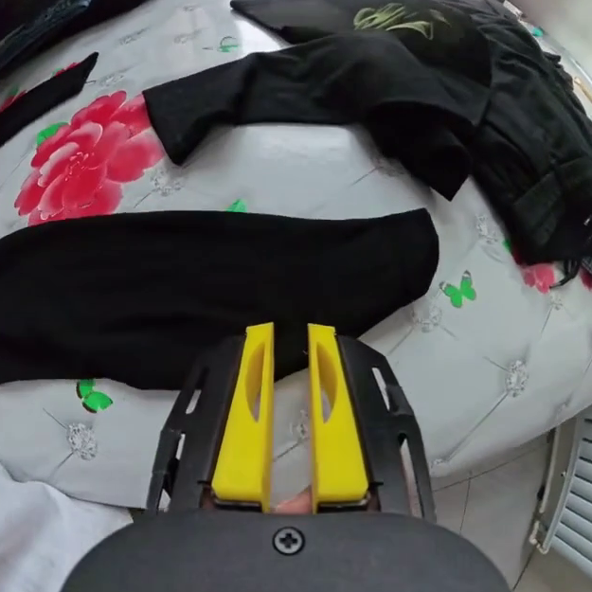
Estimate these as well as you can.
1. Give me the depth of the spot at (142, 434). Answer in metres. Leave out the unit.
0.182
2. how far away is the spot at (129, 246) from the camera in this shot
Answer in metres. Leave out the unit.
0.206
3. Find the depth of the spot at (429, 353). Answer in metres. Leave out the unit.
0.220
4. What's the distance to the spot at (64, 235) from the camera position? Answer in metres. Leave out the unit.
0.198
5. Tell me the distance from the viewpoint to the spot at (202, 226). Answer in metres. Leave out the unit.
0.215
